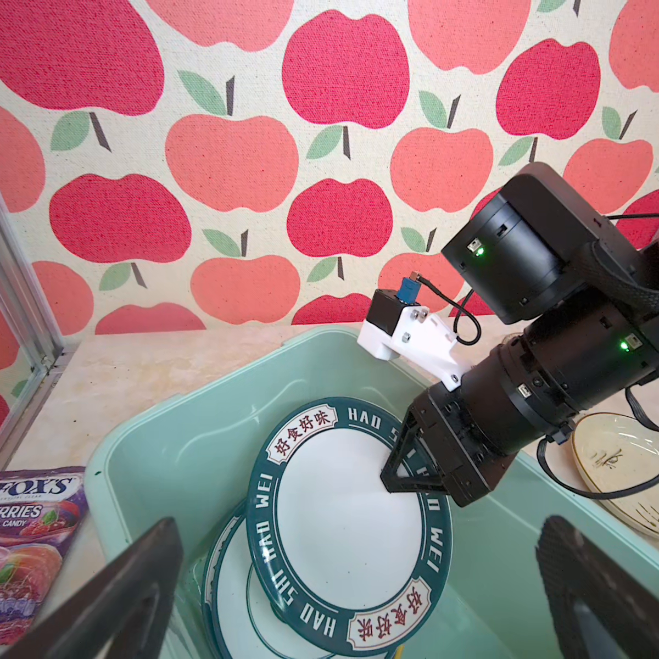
lateral gap from the jaws to the white lettered plate at pixel (250,632) ... 91 mm left.
tool tip to the plastic bin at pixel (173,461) ... 275 mm.
gripper-frame vertical shift to the white lettered plate at pixel (250,632) ... 268 mm down.
